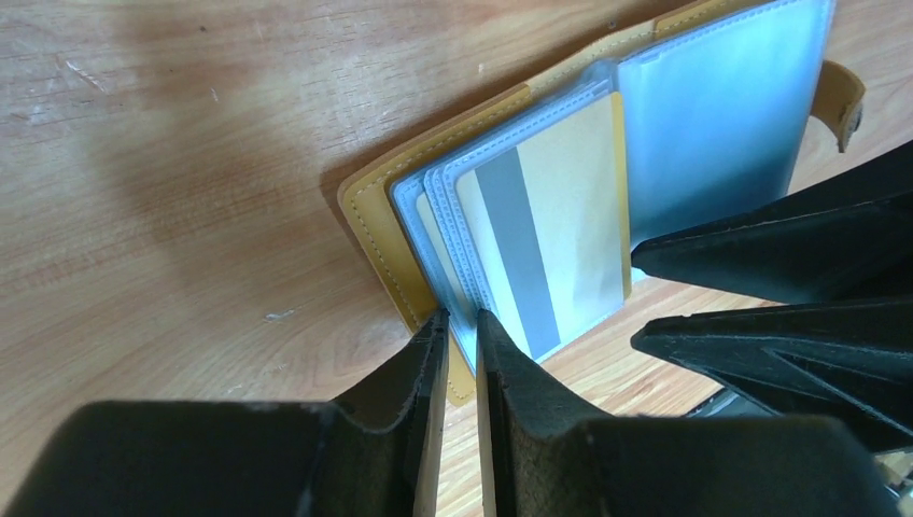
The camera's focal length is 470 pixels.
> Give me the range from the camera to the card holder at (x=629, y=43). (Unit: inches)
5.2 inches
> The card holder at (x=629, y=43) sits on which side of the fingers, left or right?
right
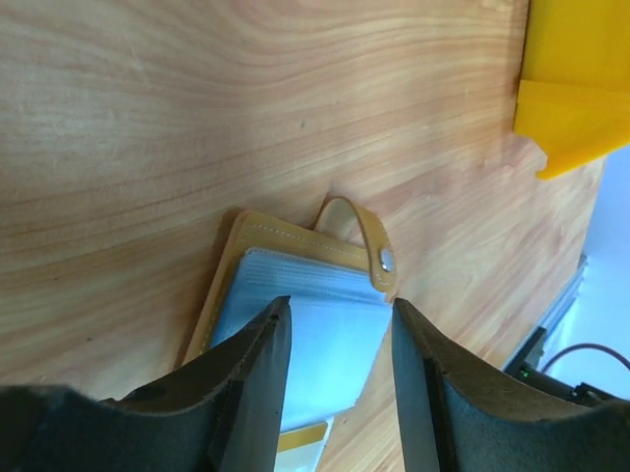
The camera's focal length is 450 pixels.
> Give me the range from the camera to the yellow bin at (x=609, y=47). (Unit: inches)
9.4 inches
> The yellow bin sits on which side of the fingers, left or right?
right
